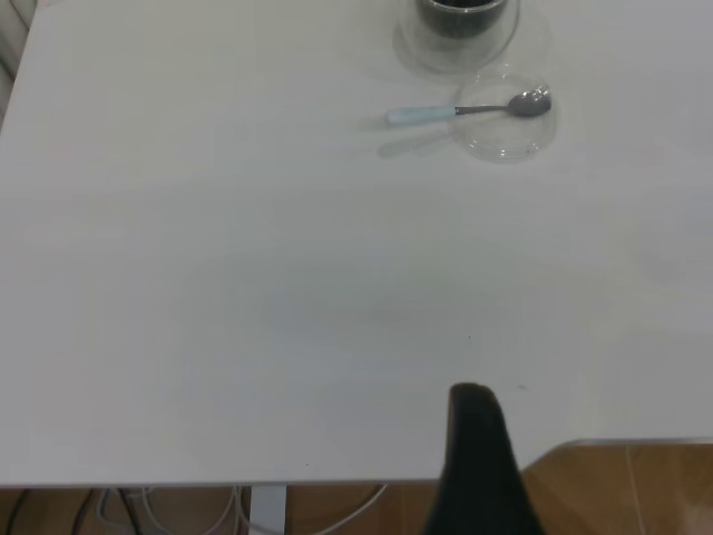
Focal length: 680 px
Farther one, the spot at pixel [154, 193] or the spot at pixel [375, 483]? Answer in a sentence.
The spot at pixel [154, 193] is deeper.
Tell me the distance from the camera to the spot at pixel [355, 198]. (Unit: centimetres) A rough figure will do. Tell me briefly.
Around 54 cm.
Looking at this photo, what's the depth of the spoon near [446, 113], in centimetres? A rough figure will do. Tell me briefly.
57 cm from the camera.
Estimate depth: the spot at pixel [295, 197]. (Unit: centimetres) A rough figure will do. Tell me briefly.
Around 54 cm.
Can you tell if the spot at pixel [321, 324] is closer to the camera than the spot at pixel [509, 68]?
yep
Has the spot at pixel [400, 86] got more than 100 cm of space between it and the camera?
nope
